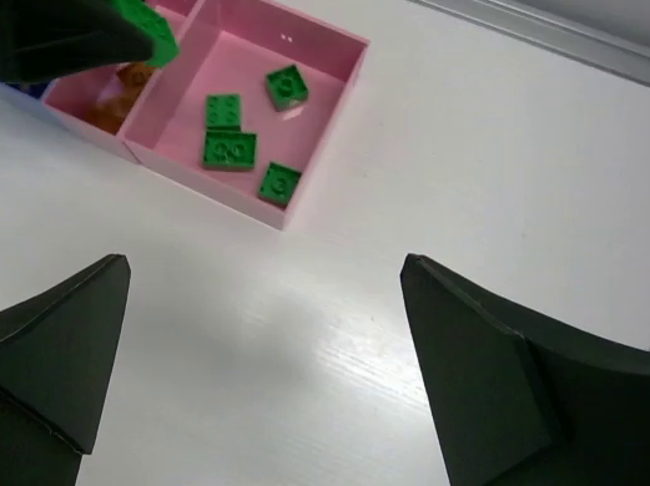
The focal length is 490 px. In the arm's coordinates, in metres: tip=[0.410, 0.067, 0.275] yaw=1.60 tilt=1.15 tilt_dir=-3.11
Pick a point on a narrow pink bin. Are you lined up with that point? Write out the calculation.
Narrow pink bin: at (241, 36)
Spot straight below the gripper: (272, 313)
Offset right in the image ≈ -0.028 m
Offset up in the image ≈ 0.266 m
Image right, in the arm's axes = (cos(yaw), sin(yaw)) = (cos(1.60), sin(1.60)) = (-0.029, 1.000)
Image up, in the arm's axes = (-sin(yaw), cos(yaw)) = (-1.000, -0.029)
Move = offset right * image right + offset up * image up = -0.028 * (-0.029, 1.000) + 0.266 * (-1.000, -0.029) = (-0.265, -0.036) m
Target = tip + move = (0.410, 0.067) + (-0.265, -0.036) = (0.145, 0.031) m
Distance to move = sqrt((-0.265)^2 + (-0.036)^2) = 0.267 m
Lined up (within 0.02 m)? 0.267 >= 0.02, so no
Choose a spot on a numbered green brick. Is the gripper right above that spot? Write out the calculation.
Numbered green brick: at (230, 150)
Spot straight below the gripper: (272, 313)
Offset right in the image ≈ -0.037 m
Offset up in the image ≈ 0.143 m
Image right, in the arm's axes = (cos(yaw), sin(yaw)) = (cos(1.60), sin(1.60)) = (-0.029, 1.000)
Image up, in the arm's axes = (-sin(yaw), cos(yaw)) = (-1.000, -0.029)
Move = offset right * image right + offset up * image up = -0.037 * (-0.029, 1.000) + 0.143 * (-1.000, -0.029) = (-0.142, -0.041) m
Target = tip + move = (0.410, 0.067) + (-0.142, -0.041) = (0.268, 0.026) m
Distance to move = sqrt((-0.142)^2 + (-0.041)^2) = 0.148 m
Lined up (within 0.02 m)? 0.148 >= 0.02, so no
